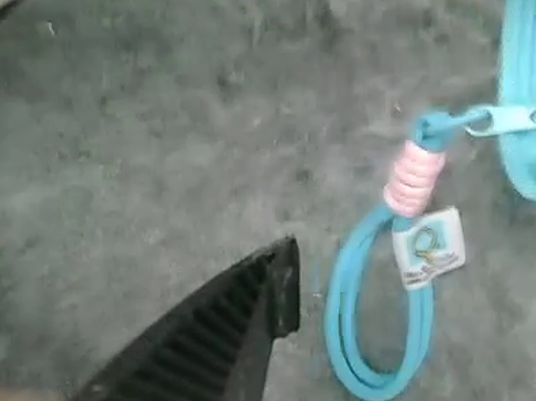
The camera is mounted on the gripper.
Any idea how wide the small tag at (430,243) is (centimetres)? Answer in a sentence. The real-world width of the small tag at (430,243) is close to 3.1 cm.
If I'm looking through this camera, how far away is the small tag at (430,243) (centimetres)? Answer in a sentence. The small tag at (430,243) is at a depth of 25.7 cm.
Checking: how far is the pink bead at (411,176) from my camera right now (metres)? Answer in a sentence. From where the picture was taken, the pink bead at (411,176) is about 0.233 m away.
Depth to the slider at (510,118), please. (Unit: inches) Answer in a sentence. In this image, the depth of the slider at (510,118) is roughly 8.6 in.
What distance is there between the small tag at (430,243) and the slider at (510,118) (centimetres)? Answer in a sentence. A straight line from the small tag at (430,243) to the slider at (510,118) would be 6.8 cm long.
